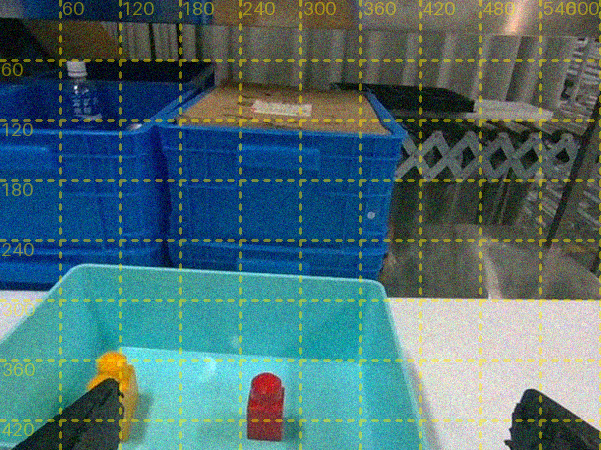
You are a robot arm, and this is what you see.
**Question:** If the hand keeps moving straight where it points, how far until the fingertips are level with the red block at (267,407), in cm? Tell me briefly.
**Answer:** Estimated 21.2 cm.

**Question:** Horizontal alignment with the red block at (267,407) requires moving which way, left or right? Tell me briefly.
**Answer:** Going by the photo, left.

